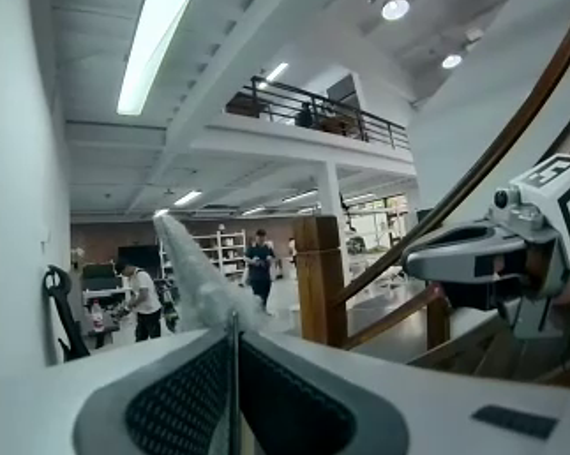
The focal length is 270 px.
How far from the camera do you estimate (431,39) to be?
202.20 inches

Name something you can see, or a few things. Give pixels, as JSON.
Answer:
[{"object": "bag", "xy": [193, 267]}]

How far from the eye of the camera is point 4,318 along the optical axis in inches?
22.28

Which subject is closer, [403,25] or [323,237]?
[323,237]

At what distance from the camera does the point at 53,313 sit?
4.442 ft

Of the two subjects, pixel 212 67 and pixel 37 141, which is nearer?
pixel 37 141

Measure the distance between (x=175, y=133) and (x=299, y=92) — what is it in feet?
8.958

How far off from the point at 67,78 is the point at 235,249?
5.374 m

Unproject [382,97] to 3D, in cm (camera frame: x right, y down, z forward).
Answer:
(250.0, -314.7, 614.0)

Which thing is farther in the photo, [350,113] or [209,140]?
[350,113]

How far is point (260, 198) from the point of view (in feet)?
18.413

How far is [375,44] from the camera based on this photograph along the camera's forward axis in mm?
5099

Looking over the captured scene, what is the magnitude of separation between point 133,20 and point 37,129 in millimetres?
873

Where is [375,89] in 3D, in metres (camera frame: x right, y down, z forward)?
(2.304, -3.323, 6.018)

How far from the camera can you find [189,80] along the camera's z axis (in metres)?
1.937

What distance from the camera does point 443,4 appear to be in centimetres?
415.2

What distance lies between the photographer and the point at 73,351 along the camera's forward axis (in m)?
1.189

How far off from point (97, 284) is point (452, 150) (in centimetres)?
607.0
